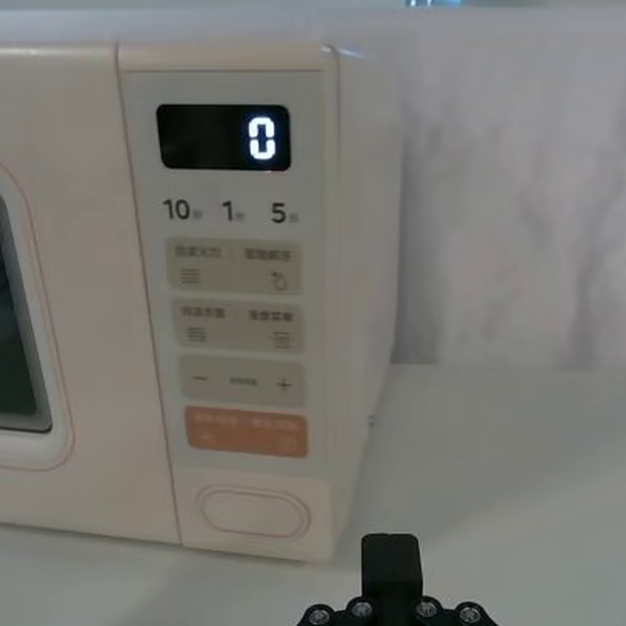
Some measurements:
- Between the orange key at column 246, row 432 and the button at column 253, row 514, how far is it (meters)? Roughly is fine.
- I'd say 0.05 meters.
